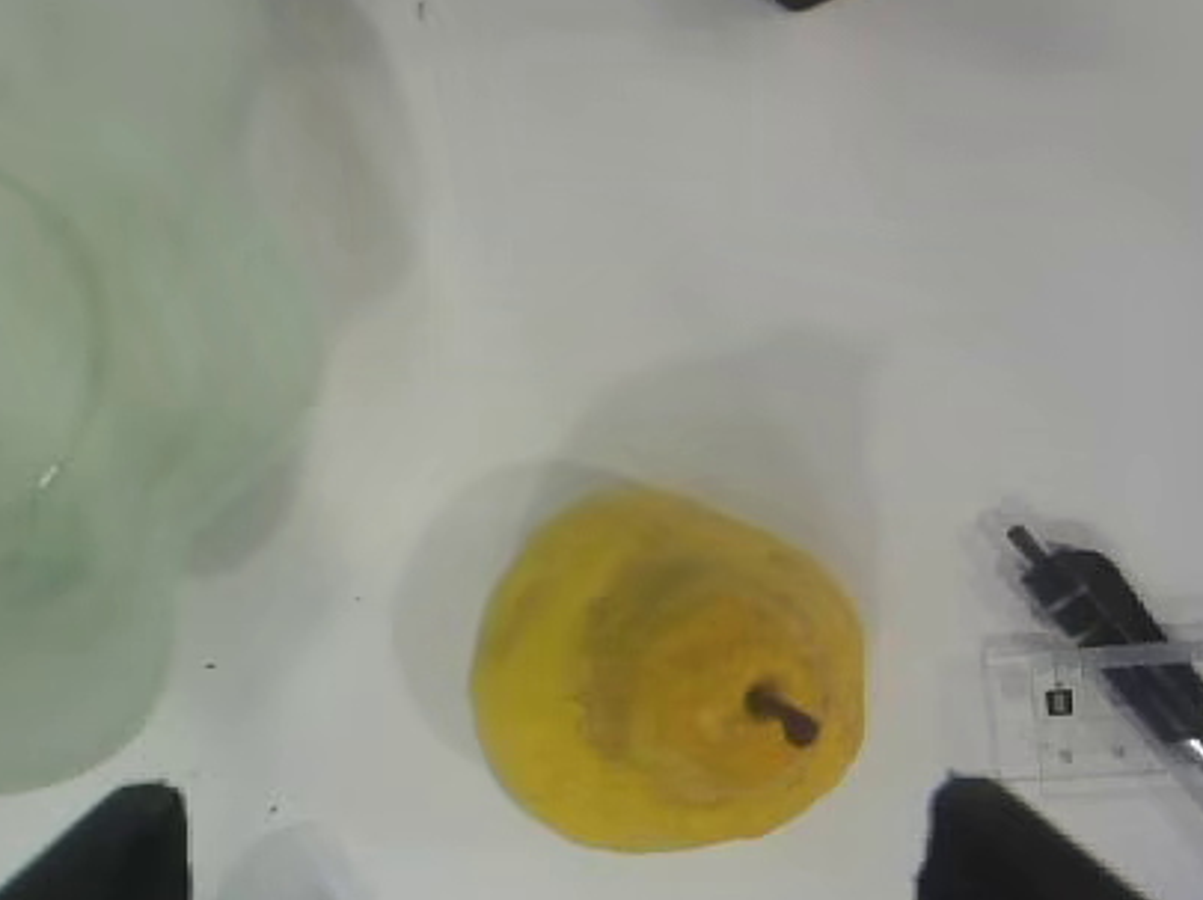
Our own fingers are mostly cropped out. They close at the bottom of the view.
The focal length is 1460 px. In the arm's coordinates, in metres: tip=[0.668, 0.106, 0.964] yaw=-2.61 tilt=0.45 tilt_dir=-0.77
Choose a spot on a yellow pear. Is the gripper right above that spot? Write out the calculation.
Yellow pear: pixel (666, 669)
Spot straight below the gripper: (633, 742)
Gap right in the image ≈ 0.006 m
Gap up in the image ≈ 0.012 m
Image right, in the arm's axes = (cos(yaw), sin(yaw)) = (cos(-2.61), sin(-2.61)) = (-0.862, -0.507)
Image up, in the arm's axes = (-sin(yaw), cos(yaw)) = (0.507, -0.862)
Move = gap right * image right + gap up * image up = 0.006 * (-0.862, -0.507) + 0.012 * (0.507, -0.862) = (0.001, -0.013) m
Goal = tip + move = (0.668, 0.106) + (0.001, -0.013) = (0.669, 0.093) m
Length of the move = sqrt(0.001^2 + (-0.013)^2) = 0.013 m
Lined up (within 0.02 m)? 0.013 < 0.02, so yes
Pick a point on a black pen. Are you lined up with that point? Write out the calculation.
Black pen: pixel (1076, 586)
Spot straight below the gripper: (633, 742)
Gap right in the image ≈ 0.085 m
Gap up in the image ≈ 0.026 m
Image right, in the arm's axes = (cos(yaw), sin(yaw)) = (cos(-2.61), sin(-2.61)) = (-0.862, -0.507)
Image up, in the arm's axes = (-sin(yaw), cos(yaw)) = (0.507, -0.862)
Move = gap right * image right + gap up * image up = 0.085 * (-0.862, -0.507) + 0.026 * (0.507, -0.862) = (-0.060, -0.066) m
Goal = tip + move = (0.668, 0.106) + (-0.060, -0.066) = (0.608, 0.040) m
Length of the move = sqrt((-0.060)^2 + (-0.066)^2) = 0.089 m
Lined up (within 0.02 m)? 0.089 >= 0.02, so no
